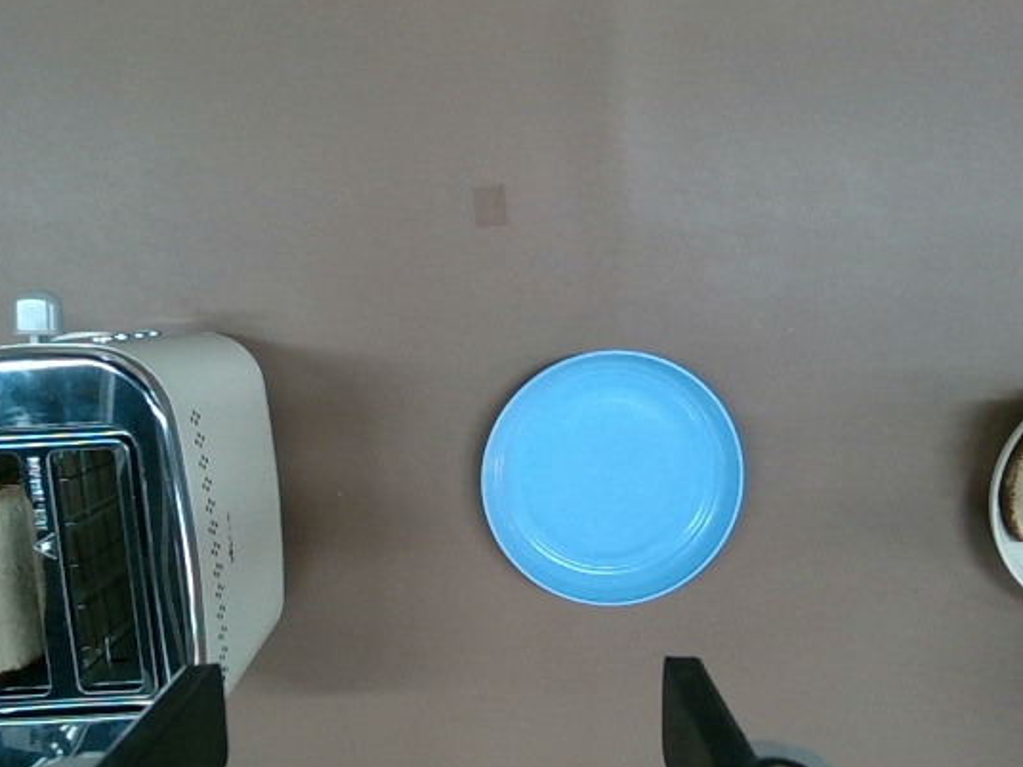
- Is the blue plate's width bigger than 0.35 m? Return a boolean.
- false
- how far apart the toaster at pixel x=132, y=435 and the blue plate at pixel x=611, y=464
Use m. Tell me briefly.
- Just about 0.338 m.
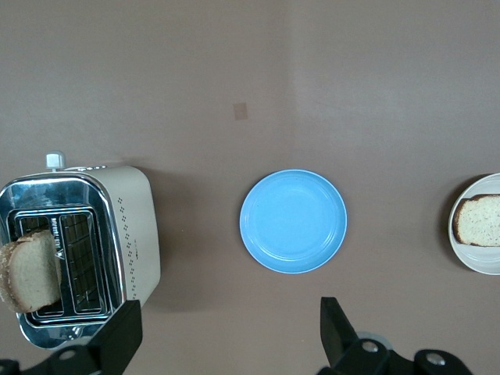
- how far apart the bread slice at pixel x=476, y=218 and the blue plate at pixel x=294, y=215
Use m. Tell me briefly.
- Just about 0.341 m.
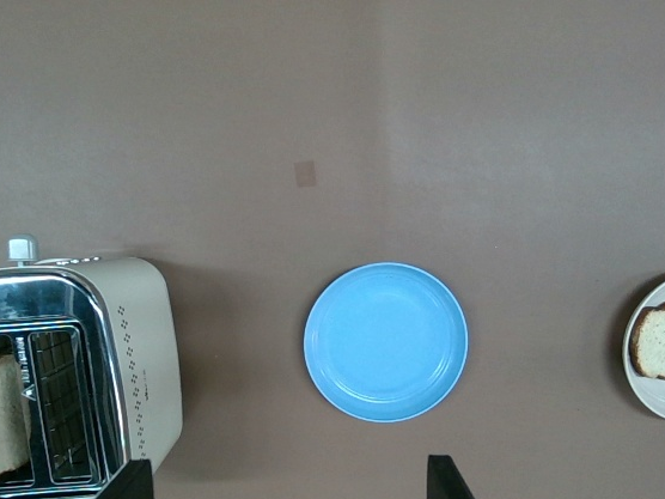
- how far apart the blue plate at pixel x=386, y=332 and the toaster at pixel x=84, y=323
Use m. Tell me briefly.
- Just about 0.336 m.
